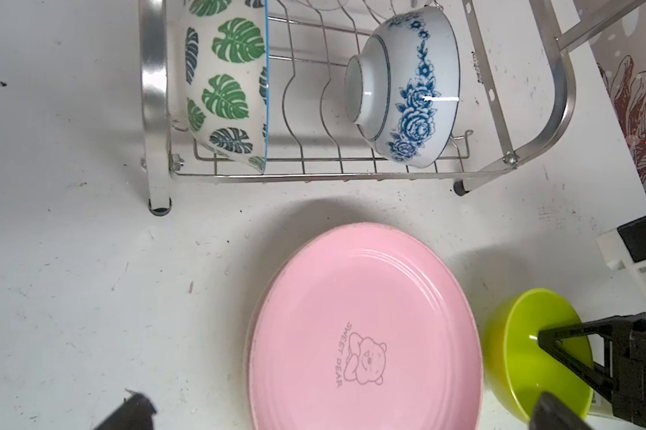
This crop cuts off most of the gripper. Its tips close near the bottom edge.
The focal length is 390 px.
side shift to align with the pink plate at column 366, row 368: 24 mm right.
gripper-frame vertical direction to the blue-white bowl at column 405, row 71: Up.
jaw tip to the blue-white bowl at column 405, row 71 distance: 221 mm.
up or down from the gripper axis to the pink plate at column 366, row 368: Down.
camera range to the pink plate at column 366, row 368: 311 mm.
